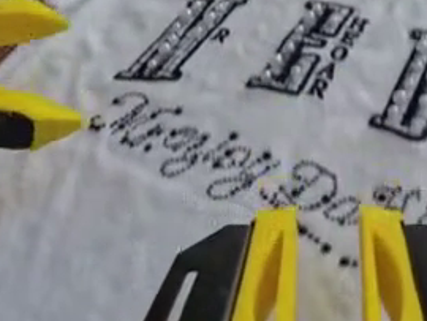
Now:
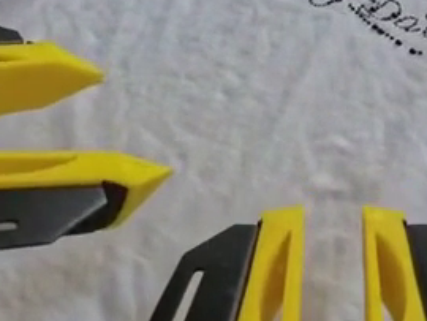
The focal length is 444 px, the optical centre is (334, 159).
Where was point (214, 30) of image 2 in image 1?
[88, 247]
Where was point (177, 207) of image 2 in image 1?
out of view
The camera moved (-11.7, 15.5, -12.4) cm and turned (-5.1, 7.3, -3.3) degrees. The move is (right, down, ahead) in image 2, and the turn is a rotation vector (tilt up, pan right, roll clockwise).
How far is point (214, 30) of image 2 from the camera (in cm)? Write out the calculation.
Match in image 1: (88, 247)
Lens distortion: too large to triangulate
Depth ≈ 41.3 cm
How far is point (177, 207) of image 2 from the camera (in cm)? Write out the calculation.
Match in image 1: out of view, so can't triangulate
Depth ≈ 32.3 cm
